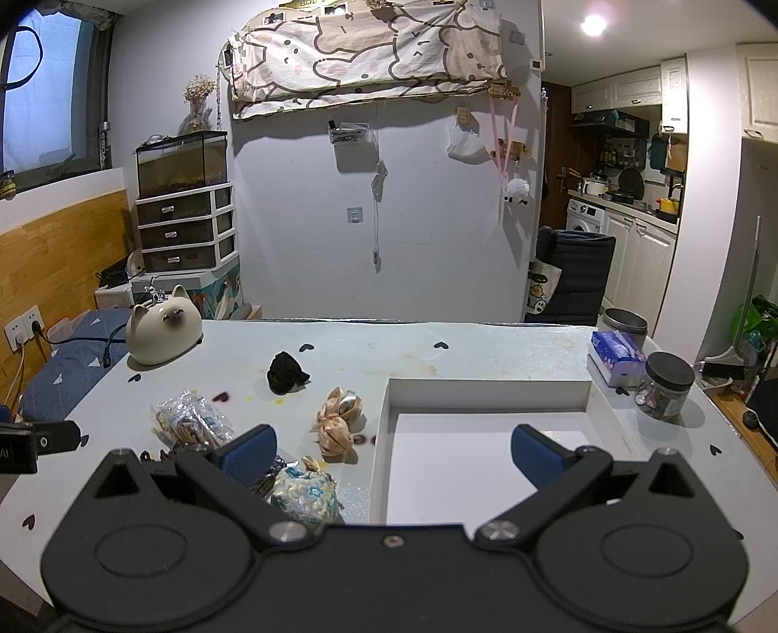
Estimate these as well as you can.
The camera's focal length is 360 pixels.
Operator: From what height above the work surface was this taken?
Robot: roughly 34.6 centimeters
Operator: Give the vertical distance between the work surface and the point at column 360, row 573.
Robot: roughly 29.2 centimeters
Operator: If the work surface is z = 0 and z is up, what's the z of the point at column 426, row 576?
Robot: roughly 29.2 centimeters
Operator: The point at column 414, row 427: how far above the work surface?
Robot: roughly 0.0 centimeters
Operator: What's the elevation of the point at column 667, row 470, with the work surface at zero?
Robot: roughly 28.5 centimeters
